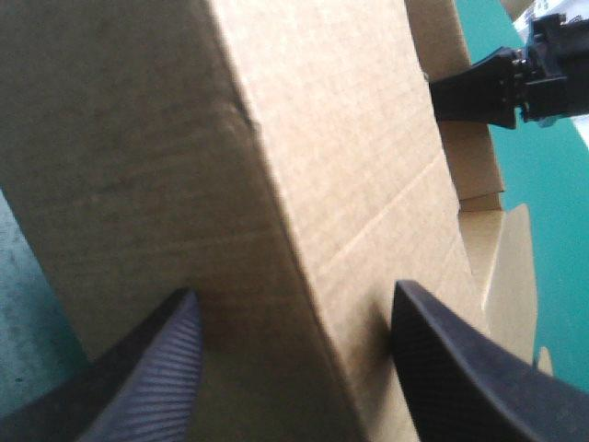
range to the box at (322, 138) from gripper tips: 0.047 meters
